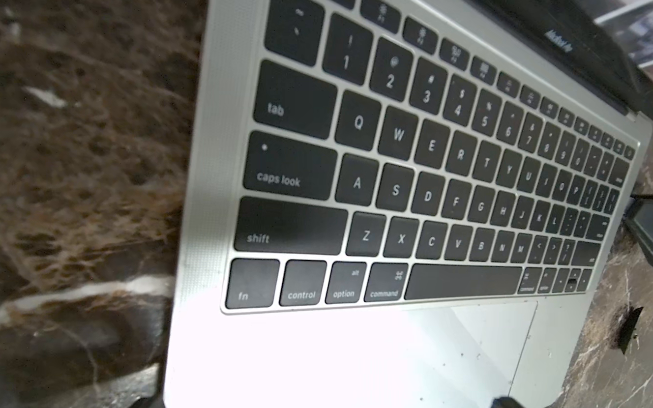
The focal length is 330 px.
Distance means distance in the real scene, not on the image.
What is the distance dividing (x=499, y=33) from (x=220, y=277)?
141 millimetres

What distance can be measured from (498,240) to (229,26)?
0.156 m

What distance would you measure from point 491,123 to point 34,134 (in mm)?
161

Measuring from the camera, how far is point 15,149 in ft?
0.258

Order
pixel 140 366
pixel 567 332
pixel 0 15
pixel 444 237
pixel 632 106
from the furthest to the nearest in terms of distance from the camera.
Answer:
pixel 567 332
pixel 632 106
pixel 444 237
pixel 140 366
pixel 0 15

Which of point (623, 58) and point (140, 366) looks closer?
point (140, 366)

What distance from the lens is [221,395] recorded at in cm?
11.1

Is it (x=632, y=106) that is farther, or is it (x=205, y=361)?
(x=632, y=106)

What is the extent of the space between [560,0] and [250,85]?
4.94 inches

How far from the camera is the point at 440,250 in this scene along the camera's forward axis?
0.498ft

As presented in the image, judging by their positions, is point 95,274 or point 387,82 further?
point 387,82

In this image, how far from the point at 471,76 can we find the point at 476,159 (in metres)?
0.033

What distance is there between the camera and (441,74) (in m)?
0.130

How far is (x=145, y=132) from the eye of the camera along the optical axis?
92mm

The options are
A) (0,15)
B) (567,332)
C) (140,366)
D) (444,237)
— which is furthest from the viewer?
(567,332)

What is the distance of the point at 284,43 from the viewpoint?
3.87 inches

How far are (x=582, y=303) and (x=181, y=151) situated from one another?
11.59 inches

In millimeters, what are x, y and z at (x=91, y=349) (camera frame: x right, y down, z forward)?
(-69, 40, 94)

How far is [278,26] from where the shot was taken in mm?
96

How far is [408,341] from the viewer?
0.508 feet

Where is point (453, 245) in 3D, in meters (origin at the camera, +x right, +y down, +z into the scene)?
(0.060, 0.019, 0.156)

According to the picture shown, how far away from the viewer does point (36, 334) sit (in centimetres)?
8.7

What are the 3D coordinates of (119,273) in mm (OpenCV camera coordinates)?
(-60, 19, 95)
